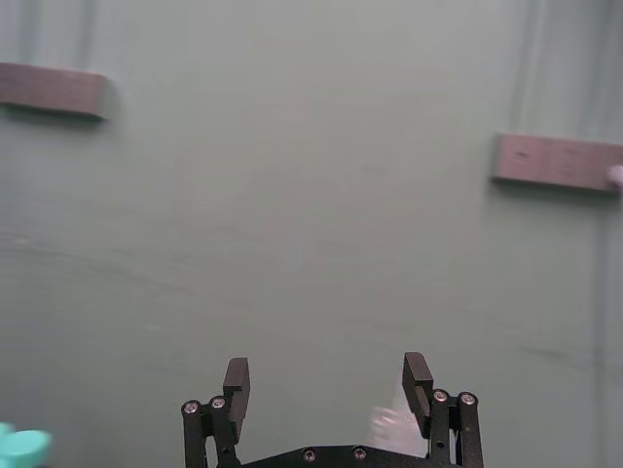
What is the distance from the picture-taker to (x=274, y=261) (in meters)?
0.767

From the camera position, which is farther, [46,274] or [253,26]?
[46,274]

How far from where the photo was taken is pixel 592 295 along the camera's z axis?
0.696 meters

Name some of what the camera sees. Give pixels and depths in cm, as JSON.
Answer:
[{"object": "green wall", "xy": [292, 195], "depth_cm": 76.3}]

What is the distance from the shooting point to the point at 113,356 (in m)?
0.819

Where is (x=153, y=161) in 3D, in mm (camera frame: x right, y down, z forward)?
(-327, -154, 798)

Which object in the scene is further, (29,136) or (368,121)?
(29,136)

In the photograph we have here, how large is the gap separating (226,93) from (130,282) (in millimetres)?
444

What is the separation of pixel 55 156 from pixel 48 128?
66mm

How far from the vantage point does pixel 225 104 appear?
77.9cm

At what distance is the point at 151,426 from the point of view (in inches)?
32.03

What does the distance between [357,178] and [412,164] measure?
10.8 centimetres

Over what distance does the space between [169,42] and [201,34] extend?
0.069 m

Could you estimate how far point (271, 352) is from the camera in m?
0.774

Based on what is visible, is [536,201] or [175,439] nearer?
[536,201]

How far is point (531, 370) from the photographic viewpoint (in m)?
0.697

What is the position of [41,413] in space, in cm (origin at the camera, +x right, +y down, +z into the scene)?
(-59.5, 39.6, 84.2)

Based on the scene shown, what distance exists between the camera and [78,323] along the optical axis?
826 mm
